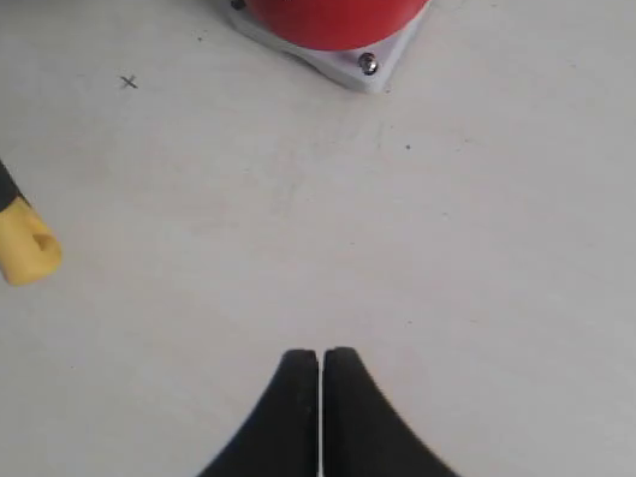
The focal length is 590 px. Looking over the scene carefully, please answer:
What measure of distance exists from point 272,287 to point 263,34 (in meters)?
0.123

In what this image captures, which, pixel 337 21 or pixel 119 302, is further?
pixel 119 302

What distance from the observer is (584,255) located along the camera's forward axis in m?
0.286

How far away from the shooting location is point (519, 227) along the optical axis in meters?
0.288

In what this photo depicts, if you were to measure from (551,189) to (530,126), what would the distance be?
32 millimetres

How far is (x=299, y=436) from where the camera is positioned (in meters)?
0.084

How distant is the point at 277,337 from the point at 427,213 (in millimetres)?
97

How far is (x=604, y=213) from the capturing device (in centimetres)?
28.4

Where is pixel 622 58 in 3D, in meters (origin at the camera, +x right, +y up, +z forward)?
(0.144, 0.085, 0.282)

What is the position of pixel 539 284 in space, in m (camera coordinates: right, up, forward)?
(0.106, -0.022, 0.288)

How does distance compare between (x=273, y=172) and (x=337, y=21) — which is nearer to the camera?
(x=337, y=21)

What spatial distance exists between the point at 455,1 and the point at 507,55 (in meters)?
0.037

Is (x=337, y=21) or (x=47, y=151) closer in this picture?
(x=337, y=21)

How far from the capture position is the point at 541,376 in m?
0.289

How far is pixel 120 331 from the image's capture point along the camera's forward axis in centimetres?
30.5

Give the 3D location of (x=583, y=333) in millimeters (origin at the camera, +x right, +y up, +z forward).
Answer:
(127, -45, 287)

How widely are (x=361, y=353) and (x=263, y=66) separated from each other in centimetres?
15.2

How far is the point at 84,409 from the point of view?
0.307m

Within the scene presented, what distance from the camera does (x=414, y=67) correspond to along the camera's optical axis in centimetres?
29.1

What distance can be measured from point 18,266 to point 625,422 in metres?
0.285

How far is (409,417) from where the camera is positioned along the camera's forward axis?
0.294 m
